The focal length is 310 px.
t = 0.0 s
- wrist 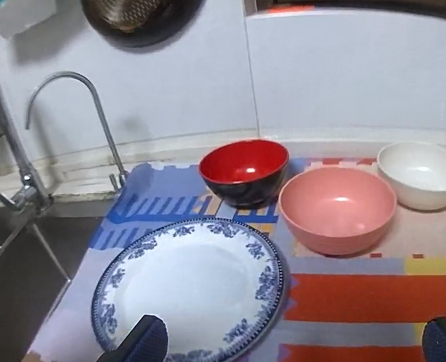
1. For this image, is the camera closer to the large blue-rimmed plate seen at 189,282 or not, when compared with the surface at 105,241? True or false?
True
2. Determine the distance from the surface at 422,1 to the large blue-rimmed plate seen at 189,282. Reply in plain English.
Straight-line distance, the surface at 422,1 to the large blue-rimmed plate seen at 189,282: 45.3 cm.
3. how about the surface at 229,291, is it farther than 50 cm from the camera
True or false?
False
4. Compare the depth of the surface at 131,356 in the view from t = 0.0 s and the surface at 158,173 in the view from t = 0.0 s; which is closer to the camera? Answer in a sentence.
From the camera's viewpoint, the closer of the surface at 131,356 in the view from t = 0.0 s and the surface at 158,173 in the view from t = 0.0 s is the surface at 131,356 in the view from t = 0.0 s.
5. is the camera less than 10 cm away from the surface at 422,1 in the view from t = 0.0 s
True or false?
False
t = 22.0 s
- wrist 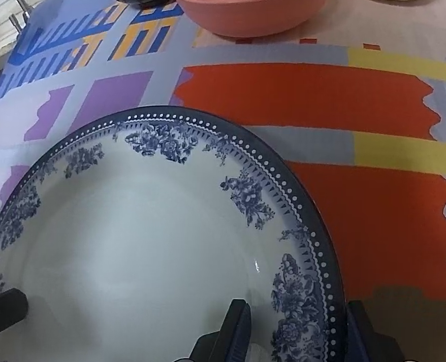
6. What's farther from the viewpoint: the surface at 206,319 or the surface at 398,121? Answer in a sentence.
Of the surface at 206,319 and the surface at 398,121, the one sitting further away is the surface at 398,121.
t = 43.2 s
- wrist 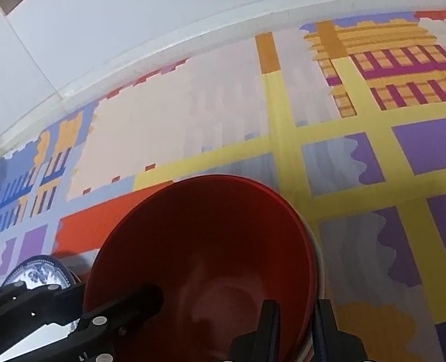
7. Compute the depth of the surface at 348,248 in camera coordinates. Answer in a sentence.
The surface at 348,248 has a depth from the camera of 19.4 cm.
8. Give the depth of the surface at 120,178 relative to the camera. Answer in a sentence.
Along the camera's viewing axis, the surface at 120,178 is 33.8 cm out.
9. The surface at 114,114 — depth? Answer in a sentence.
The photo places the surface at 114,114 at a depth of 43.2 cm.
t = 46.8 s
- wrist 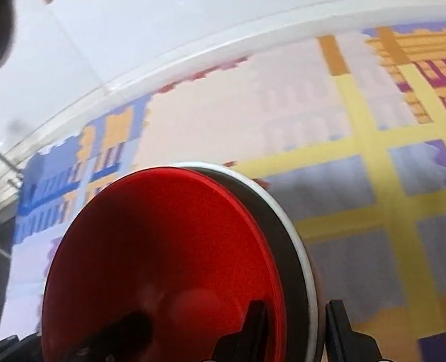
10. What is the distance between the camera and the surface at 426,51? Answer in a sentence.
Looking through the camera, the surface at 426,51 is about 32.3 cm away.
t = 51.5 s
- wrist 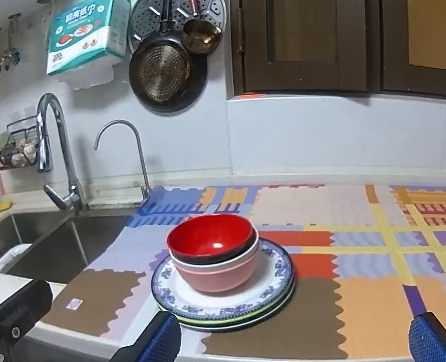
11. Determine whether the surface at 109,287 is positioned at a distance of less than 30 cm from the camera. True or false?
False
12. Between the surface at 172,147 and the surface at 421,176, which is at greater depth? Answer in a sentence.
In terms of distance to the camera, between the surface at 172,147 and the surface at 421,176 the larger belongs to the surface at 172,147.
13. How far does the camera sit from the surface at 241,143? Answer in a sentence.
The range from the camera to the surface at 241,143 is 79.6 cm.
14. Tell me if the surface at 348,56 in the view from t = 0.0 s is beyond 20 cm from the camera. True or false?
True
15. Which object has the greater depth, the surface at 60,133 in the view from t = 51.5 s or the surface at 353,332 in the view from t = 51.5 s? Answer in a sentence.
Comparing how far the surface at 60,133 in the view from t = 51.5 s and the surface at 353,332 in the view from t = 51.5 s are from the camera, the farther is the surface at 60,133 in the view from t = 51.5 s.
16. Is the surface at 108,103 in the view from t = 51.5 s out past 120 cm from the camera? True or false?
False
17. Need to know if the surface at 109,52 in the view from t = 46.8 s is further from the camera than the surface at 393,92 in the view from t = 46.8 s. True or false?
True
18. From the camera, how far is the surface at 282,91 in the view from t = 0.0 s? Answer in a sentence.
The distance between the lens and the surface at 282,91 in the view from t = 0.0 s is 44.3 cm.
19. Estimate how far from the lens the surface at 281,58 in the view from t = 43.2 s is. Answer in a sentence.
Looking through the camera, the surface at 281,58 in the view from t = 43.2 s is about 36.7 cm away.
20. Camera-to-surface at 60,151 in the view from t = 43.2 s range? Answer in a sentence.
The surface at 60,151 in the view from t = 43.2 s sits 45.3 cm from the camera.
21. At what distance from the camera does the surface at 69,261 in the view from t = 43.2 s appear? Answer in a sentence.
The surface at 69,261 in the view from t = 43.2 s sits 29.6 cm from the camera.
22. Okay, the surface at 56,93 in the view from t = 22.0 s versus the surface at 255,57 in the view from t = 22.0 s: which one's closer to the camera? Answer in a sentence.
Of the surface at 56,93 in the view from t = 22.0 s and the surface at 255,57 in the view from t = 22.0 s, the one in front from the camera's view is the surface at 255,57 in the view from t = 22.0 s.
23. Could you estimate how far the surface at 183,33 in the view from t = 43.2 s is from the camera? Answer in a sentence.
The depth at the surface at 183,33 in the view from t = 43.2 s is 42.0 cm.
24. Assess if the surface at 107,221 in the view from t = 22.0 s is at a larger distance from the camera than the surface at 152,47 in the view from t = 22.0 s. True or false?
False
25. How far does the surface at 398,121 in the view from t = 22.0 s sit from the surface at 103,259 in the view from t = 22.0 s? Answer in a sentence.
The direct distance between the surface at 103,259 in the view from t = 22.0 s and the surface at 398,121 in the view from t = 22.0 s works out to 18.1 cm.
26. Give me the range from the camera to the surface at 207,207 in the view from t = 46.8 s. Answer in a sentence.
From where the picture was taken, the surface at 207,207 in the view from t = 46.8 s is about 13.5 cm away.
